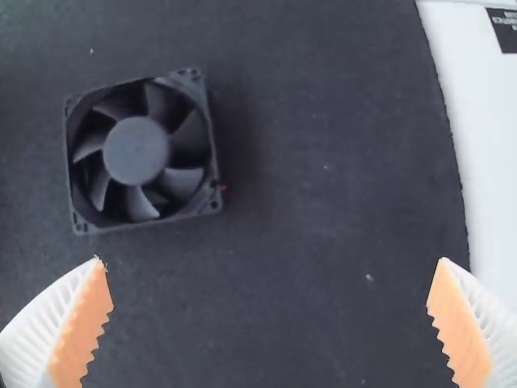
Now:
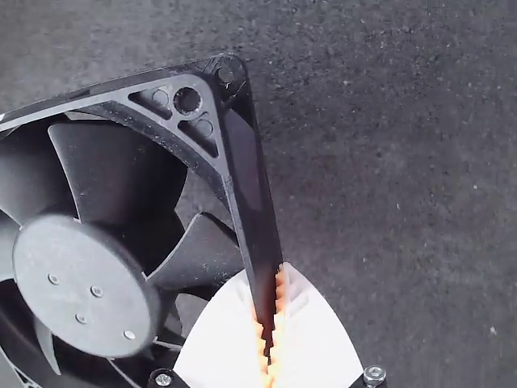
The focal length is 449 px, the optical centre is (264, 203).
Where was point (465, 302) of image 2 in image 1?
[337, 256]
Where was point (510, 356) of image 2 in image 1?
[392, 305]
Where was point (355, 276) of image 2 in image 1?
[249, 239]
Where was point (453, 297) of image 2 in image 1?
[326, 252]
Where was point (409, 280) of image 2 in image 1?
[289, 240]
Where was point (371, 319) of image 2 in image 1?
[266, 275]
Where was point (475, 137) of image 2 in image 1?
[320, 135]
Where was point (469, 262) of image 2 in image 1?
[332, 223]
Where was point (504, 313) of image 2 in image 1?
[373, 265]
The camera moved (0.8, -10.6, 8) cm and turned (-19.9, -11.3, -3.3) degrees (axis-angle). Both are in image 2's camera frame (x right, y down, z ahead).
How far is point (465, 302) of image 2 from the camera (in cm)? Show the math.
Same point in image 1: (337, 256)
Lens distortion: too large to triangulate
Depth by eye ~ 18.8 cm
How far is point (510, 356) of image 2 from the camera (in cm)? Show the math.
Same point in image 1: (392, 305)
Lens distortion: too large to triangulate
Depth by eye ~ 19.4 cm
